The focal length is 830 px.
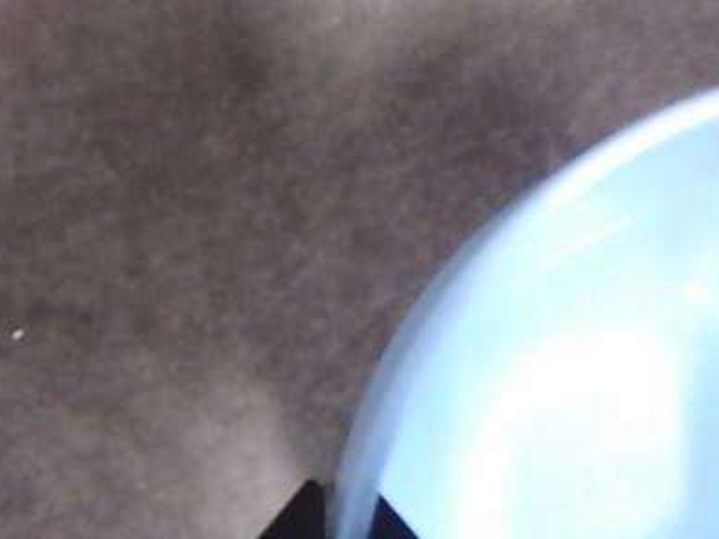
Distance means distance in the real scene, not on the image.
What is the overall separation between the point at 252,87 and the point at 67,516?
8.4 cm

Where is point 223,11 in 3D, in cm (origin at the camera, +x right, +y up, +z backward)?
(-2.4, 4.6, -15.0)

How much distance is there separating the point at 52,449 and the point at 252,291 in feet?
0.149

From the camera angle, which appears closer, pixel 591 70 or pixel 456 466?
pixel 456 466

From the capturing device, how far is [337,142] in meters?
0.155

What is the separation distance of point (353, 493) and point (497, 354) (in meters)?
0.053

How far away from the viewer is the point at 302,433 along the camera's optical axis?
156 millimetres

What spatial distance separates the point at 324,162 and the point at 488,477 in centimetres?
6.4

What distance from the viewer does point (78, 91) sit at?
14.6 cm

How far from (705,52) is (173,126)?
10.3 centimetres

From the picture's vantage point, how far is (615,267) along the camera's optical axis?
141 mm

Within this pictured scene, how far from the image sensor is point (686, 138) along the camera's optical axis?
0.109m

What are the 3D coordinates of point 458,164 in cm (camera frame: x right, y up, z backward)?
(1.9, 2.0, -15.9)

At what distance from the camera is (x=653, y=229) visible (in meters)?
0.137

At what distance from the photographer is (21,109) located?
0.472ft

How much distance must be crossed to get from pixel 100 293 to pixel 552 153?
8.8cm

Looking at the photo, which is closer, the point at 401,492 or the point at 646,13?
the point at 401,492

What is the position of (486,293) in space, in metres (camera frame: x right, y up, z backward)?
(0.021, -0.004, -0.138)

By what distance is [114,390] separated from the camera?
0.489ft

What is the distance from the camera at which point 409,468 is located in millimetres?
138
